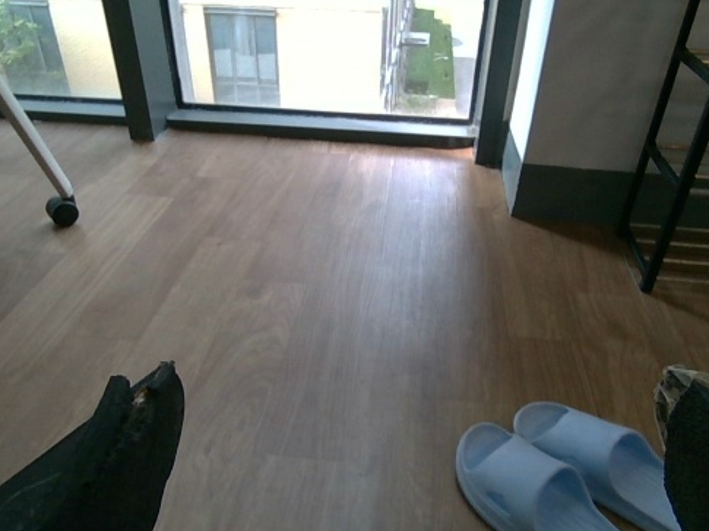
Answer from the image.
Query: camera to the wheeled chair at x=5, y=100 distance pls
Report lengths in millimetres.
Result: Around 927 millimetres.
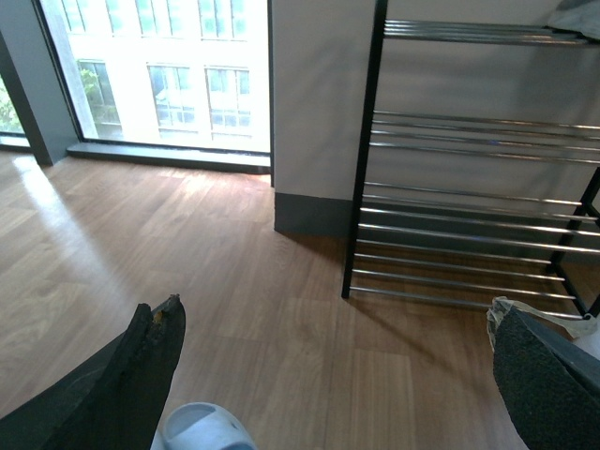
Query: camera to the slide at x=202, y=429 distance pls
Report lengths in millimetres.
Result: Around 509 millimetres.
